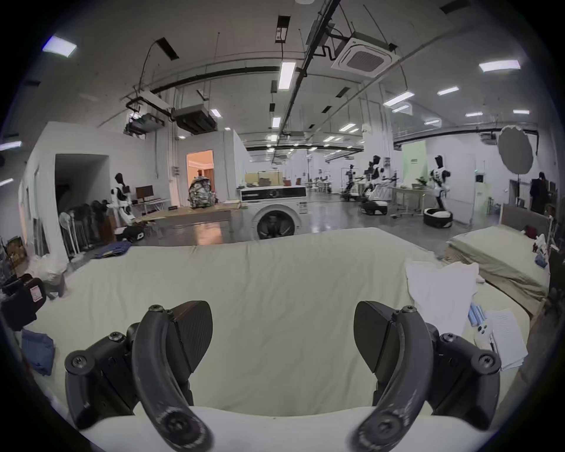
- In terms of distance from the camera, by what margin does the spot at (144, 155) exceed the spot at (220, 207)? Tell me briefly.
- Just about 2.91 m.
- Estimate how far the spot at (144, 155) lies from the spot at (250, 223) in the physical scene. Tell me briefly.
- They're about 5.81 m apart.
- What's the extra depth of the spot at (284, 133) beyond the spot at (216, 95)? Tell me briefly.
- About 1.88 m further away.
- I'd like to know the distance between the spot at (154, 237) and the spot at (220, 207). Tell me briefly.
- My estimate is 3.12 m.
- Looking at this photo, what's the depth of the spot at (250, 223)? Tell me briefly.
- It's about 1.48 m away.
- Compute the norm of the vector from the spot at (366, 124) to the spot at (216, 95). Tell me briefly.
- Best guess: 6.47 m.
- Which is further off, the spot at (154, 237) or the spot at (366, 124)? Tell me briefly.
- The farther one is the spot at (366, 124).
